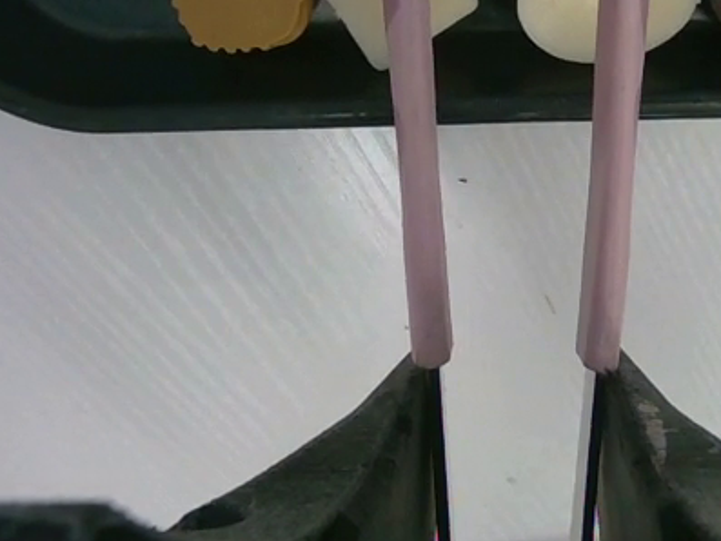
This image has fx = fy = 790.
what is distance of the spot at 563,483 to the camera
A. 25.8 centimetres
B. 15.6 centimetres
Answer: A
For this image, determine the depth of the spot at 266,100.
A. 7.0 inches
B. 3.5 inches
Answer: A
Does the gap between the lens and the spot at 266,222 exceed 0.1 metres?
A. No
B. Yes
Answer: B
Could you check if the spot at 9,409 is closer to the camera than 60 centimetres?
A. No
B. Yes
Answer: B
